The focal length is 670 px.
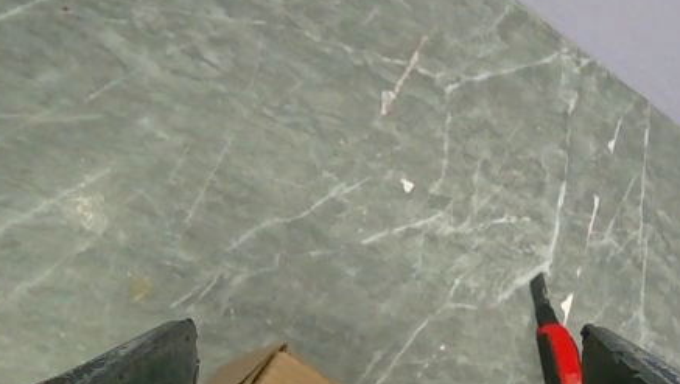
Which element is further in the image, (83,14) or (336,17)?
(336,17)

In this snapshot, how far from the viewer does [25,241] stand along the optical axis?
435 millimetres

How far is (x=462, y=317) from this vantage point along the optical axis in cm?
52.5

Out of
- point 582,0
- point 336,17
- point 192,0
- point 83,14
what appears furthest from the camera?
point 582,0

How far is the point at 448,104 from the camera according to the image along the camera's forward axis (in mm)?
607

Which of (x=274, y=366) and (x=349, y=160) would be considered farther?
(x=349, y=160)

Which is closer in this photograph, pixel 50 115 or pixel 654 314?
pixel 50 115

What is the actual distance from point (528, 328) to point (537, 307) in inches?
0.89

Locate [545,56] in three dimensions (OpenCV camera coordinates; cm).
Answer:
(21.0, -13.8, 68.2)

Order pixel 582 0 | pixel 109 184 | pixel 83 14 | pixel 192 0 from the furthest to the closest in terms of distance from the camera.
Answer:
pixel 582 0 > pixel 192 0 > pixel 83 14 > pixel 109 184

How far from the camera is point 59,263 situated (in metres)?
0.436

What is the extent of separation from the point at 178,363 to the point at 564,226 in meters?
0.520

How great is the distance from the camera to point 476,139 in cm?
60.4

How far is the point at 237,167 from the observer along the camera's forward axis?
0.508 metres

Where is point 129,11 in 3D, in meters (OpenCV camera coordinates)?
(-0.152, -0.131, 0.526)

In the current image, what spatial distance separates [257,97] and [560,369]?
32.3cm

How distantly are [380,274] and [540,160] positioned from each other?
0.700ft

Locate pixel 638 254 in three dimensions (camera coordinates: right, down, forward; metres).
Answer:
(0.292, 0.060, 0.626)

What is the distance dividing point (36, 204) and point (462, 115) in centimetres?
35.1

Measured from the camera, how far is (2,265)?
1.394ft

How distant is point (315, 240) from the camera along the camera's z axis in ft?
1.660

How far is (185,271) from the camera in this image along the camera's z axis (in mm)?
463

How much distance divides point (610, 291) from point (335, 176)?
0.279m
